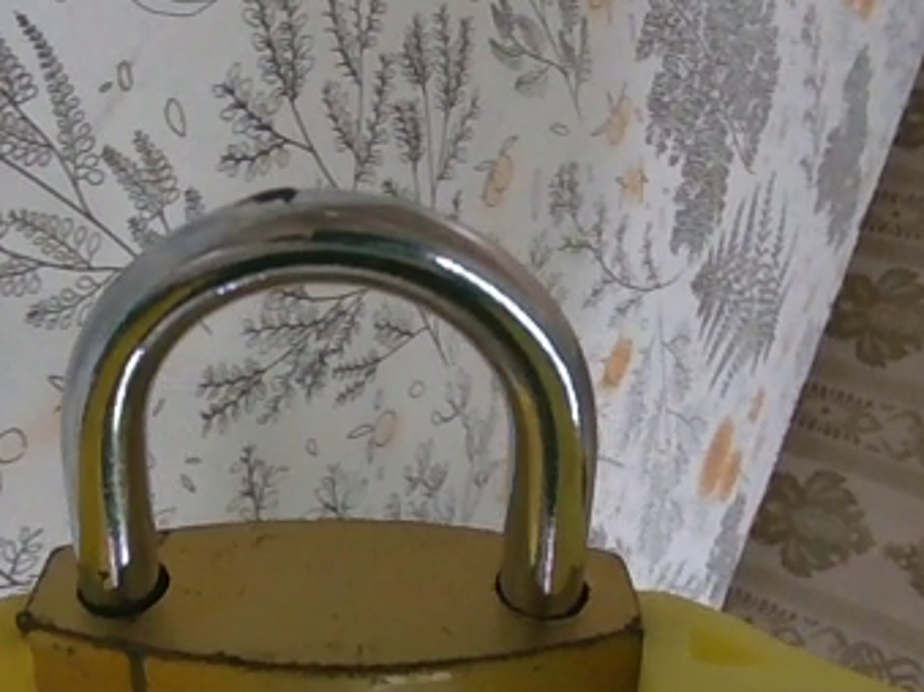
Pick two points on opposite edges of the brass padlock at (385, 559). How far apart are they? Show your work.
True span ≈ 4.8 cm
Endpoints: (50, 559), (617, 559)
Span in pixels = 617 − 50 = 567 px
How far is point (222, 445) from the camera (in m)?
0.20
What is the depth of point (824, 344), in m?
0.69
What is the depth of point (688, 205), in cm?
38.3
